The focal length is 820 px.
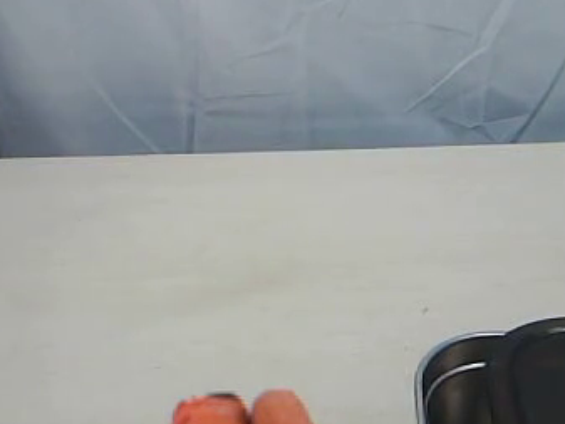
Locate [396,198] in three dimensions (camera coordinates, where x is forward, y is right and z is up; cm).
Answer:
(61.1, 8.3, 1.0)

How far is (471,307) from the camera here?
48.9 centimetres

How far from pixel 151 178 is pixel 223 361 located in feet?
0.797

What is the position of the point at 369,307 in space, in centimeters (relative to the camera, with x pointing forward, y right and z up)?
(49.3, 5.2, -5.7)

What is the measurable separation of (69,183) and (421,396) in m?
0.405

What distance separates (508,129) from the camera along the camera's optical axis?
751 mm

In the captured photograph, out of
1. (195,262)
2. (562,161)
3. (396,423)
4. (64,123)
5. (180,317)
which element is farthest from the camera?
(64,123)

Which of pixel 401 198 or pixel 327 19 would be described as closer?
pixel 401 198

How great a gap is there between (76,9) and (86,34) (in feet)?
0.075

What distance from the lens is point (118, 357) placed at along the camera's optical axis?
17.91 inches

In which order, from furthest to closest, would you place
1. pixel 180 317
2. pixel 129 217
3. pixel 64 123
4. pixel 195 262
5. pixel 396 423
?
pixel 64 123
pixel 129 217
pixel 195 262
pixel 180 317
pixel 396 423

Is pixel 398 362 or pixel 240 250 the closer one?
pixel 398 362

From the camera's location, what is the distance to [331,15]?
0.708 m

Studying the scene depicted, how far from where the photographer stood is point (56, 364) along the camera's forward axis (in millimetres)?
452

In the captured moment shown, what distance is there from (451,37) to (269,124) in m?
0.174

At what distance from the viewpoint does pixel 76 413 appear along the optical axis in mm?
418

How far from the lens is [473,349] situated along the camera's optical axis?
1.155 ft

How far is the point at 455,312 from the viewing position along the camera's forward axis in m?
0.485

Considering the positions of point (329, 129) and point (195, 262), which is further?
point (329, 129)

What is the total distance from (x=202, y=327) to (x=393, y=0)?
357 mm

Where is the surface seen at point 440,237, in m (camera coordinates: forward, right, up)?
(0.561, 0.106, -0.017)

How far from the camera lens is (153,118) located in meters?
0.762

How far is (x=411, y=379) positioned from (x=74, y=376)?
0.594ft
